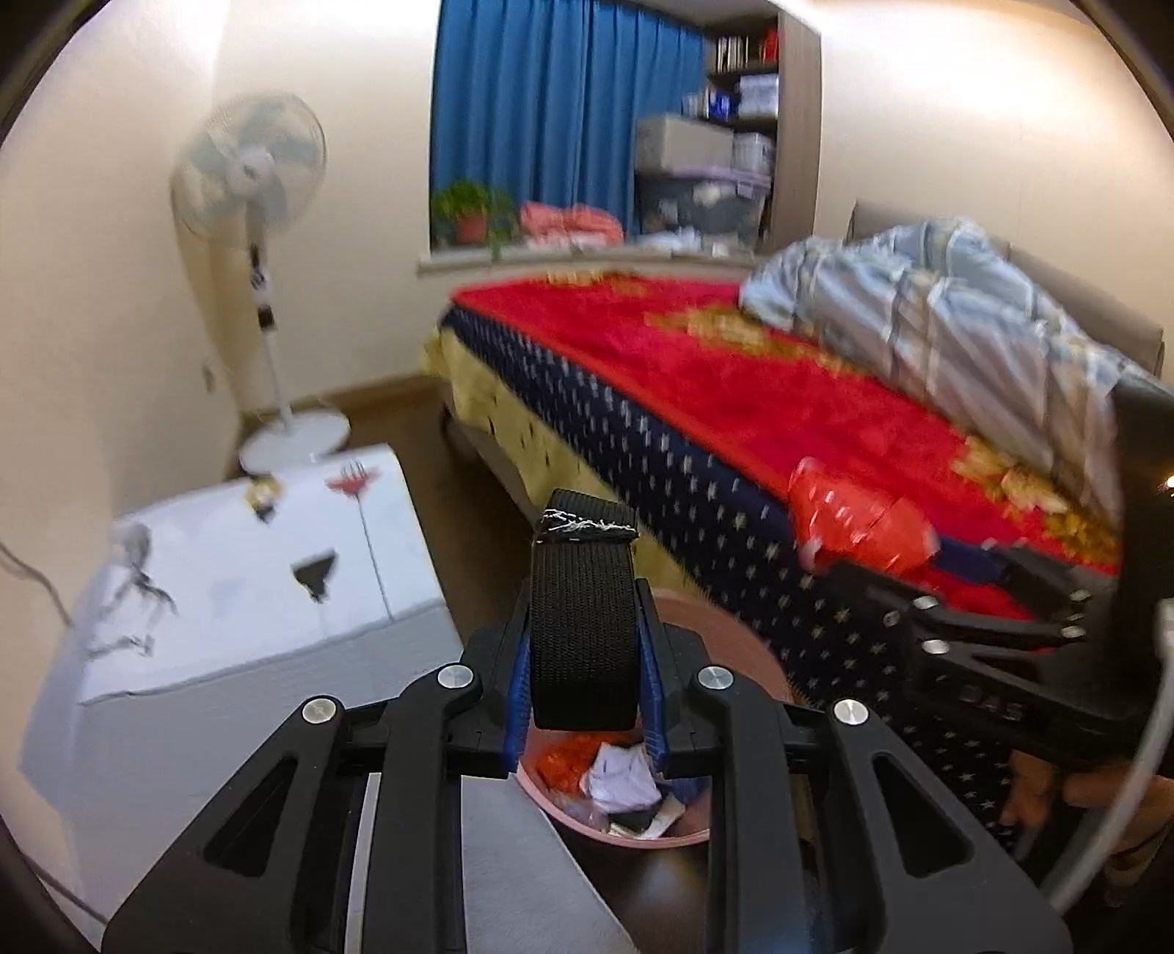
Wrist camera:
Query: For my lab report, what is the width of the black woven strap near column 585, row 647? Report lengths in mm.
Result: Something like 24mm.
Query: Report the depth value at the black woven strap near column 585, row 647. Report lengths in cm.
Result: Maybe 9.6cm.
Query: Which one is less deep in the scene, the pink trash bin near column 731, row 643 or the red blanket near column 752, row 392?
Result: the pink trash bin
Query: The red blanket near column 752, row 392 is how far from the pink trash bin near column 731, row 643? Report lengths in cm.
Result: My estimate is 27.9cm.
